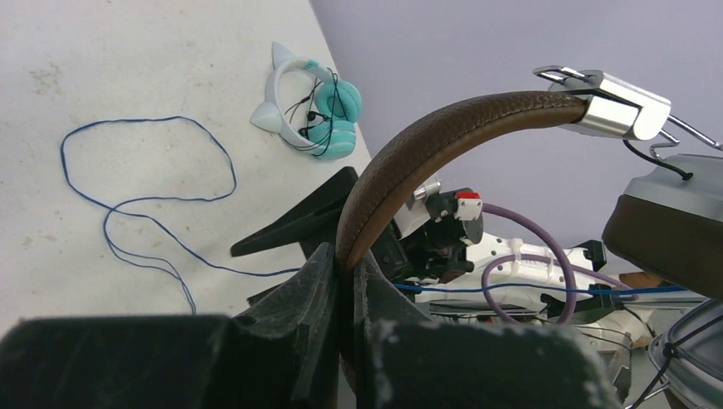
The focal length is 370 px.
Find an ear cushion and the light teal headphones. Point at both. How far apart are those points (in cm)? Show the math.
Ear cushion: pixel (344, 101), depth ≈ 66.6 cm
Light teal headphones: pixel (325, 140), depth ≈ 62.0 cm
Offset across the image ≈ 8.4 cm
Depth offset = 66.6 - 62.0 = 4.6 cm
Straight-line distance = √(offset across the image² + depth offset²) = √(8.4² + 4.6²) = 9.6 cm
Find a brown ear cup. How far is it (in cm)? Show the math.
Location: (666, 239)
Edges: (659, 276), (679, 210)
Size in pixels = √((679 - 659)² + (276 - 210)²) = 69 px
Real size ≈ 2.7 cm
Distance = focal length · real size / size in pixels = 370 · 2.7 / 69 = 14.5 cm
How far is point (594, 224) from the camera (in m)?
0.755
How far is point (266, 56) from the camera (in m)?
0.612
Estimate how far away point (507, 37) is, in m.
0.665
